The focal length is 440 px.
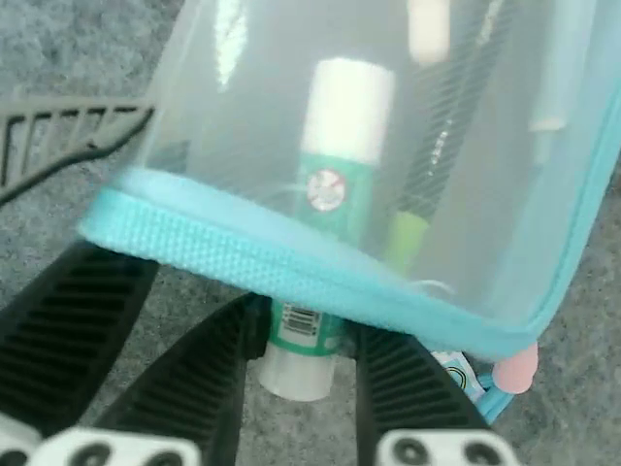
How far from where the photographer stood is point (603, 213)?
7.23 inches

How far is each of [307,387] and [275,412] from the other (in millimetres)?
98

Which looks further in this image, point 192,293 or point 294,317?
point 192,293

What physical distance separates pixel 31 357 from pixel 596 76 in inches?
7.52

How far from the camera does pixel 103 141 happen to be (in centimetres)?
10.5

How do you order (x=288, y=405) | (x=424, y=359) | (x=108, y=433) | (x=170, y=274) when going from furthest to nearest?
(x=288, y=405) > (x=170, y=274) > (x=424, y=359) > (x=108, y=433)

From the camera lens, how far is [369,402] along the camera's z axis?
0.294ft

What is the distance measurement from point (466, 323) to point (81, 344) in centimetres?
9.4

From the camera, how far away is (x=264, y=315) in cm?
12.0

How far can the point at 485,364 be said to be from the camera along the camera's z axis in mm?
202

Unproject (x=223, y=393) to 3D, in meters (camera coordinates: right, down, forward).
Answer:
(-0.020, 0.033, 0.091)

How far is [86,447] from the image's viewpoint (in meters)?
0.071

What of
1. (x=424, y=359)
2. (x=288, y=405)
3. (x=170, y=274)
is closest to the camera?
(x=424, y=359)

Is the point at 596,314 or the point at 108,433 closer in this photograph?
the point at 108,433

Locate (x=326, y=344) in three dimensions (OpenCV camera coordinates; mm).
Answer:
(2, 30, 120)

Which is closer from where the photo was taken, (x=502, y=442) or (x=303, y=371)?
(x=502, y=442)

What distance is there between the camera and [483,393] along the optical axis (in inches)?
8.09

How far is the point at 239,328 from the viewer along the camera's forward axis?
112mm

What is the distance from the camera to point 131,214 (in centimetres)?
9.2

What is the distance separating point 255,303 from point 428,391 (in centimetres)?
5.3

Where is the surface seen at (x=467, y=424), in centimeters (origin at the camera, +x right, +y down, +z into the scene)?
(2.8, 3.6, 8.3)

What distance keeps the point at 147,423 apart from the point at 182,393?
0.033 feet
